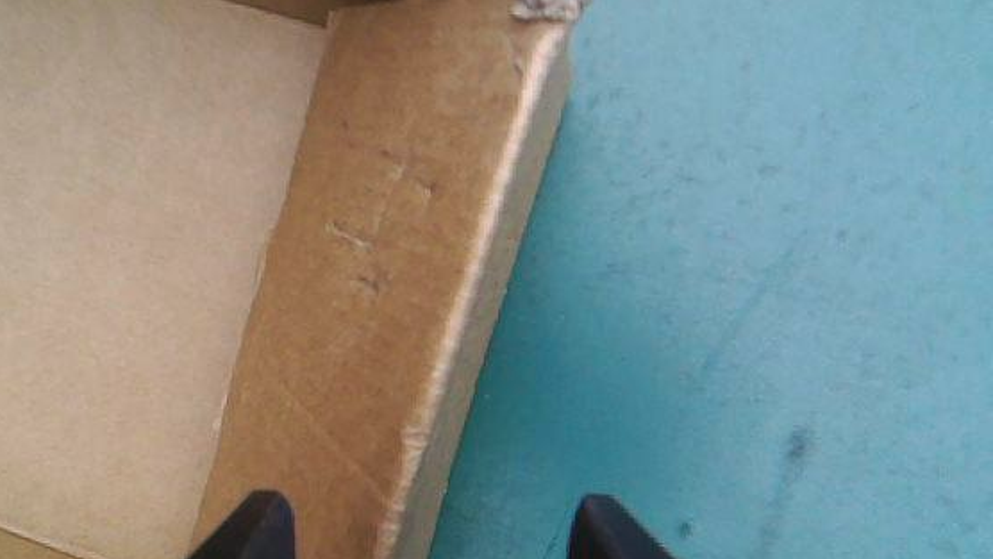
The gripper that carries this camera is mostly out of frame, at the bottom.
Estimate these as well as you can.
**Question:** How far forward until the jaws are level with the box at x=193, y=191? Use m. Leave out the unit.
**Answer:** 0.163

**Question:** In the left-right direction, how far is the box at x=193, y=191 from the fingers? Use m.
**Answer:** 0.071 left

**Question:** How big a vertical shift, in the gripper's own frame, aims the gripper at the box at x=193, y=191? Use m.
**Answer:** 0.016 up

